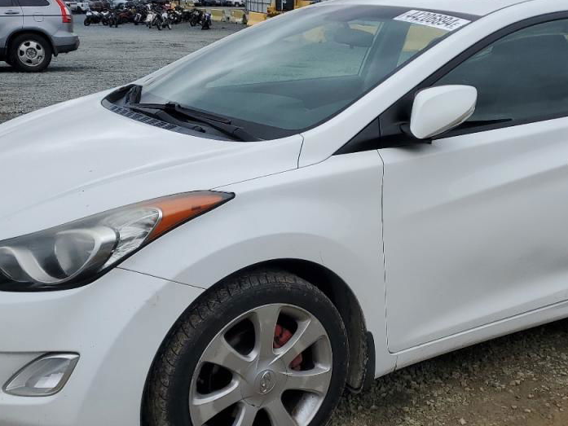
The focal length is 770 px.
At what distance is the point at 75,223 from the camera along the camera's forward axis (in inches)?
90.3

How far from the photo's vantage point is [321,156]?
2.54 metres

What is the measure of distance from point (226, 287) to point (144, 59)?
57.1 ft

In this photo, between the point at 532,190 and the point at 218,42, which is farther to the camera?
the point at 218,42

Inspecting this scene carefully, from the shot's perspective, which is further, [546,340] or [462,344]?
[546,340]

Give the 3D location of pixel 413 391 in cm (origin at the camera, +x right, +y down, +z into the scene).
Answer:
(53, 73, 311)

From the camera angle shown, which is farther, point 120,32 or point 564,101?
point 120,32

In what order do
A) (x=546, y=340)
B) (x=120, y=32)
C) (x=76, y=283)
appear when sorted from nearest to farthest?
(x=76, y=283), (x=546, y=340), (x=120, y=32)

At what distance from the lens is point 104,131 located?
295cm

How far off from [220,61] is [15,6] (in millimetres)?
12438

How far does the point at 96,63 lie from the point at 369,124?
15875 mm

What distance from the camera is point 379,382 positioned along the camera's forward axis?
321cm

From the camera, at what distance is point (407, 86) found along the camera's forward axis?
270 centimetres

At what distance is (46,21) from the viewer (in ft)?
49.4

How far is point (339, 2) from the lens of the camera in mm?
3699

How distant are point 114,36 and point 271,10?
726 cm

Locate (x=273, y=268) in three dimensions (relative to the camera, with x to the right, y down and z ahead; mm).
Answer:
(-31, 176, 2464)

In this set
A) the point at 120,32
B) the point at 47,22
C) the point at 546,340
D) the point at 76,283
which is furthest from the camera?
the point at 120,32

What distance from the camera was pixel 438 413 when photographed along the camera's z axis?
2943 millimetres

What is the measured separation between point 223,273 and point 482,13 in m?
1.52

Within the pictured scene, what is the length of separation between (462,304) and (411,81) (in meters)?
0.85

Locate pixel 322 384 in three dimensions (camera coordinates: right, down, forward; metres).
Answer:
(0.13, 0.58, 2.59)

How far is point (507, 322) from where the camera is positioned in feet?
9.82
